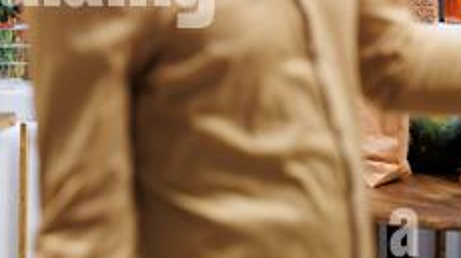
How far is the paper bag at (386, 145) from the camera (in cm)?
279.7
